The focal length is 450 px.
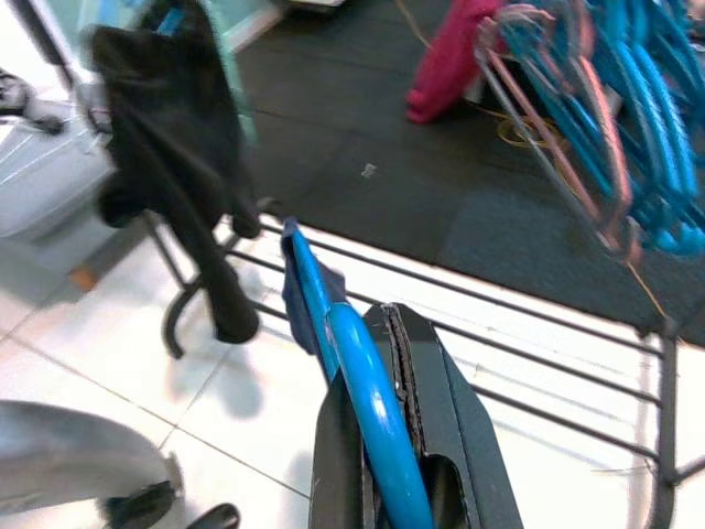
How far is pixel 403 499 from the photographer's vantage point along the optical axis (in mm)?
64

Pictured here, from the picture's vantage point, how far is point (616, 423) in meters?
0.88

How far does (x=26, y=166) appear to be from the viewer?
1021mm

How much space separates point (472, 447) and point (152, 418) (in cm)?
109.3

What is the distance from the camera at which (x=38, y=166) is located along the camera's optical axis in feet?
3.45

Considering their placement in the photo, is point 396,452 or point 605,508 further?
point 605,508

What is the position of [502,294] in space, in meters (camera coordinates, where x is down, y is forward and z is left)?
(0.091, 1.119, -0.374)

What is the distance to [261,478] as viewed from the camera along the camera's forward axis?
36.01 inches

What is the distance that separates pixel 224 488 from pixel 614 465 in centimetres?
76.2

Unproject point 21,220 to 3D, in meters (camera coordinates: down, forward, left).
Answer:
(-0.081, 0.968, 0.722)

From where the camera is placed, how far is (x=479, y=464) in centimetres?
6.9

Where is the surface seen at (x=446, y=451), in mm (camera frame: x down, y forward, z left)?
(31, 71, -15)

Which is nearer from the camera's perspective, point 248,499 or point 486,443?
point 486,443

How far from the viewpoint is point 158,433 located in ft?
3.21

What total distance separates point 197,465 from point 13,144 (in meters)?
0.82

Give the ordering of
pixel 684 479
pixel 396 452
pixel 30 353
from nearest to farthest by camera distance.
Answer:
pixel 396 452 → pixel 684 479 → pixel 30 353

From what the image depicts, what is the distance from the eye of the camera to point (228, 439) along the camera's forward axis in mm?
966

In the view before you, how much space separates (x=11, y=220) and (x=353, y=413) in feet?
3.84

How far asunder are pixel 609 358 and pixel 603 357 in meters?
0.01

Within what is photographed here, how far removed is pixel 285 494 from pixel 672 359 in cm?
84.8

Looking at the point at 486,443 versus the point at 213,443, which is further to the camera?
the point at 213,443

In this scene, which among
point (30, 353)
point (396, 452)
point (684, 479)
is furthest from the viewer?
point (30, 353)

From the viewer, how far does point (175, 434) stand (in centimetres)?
97.6
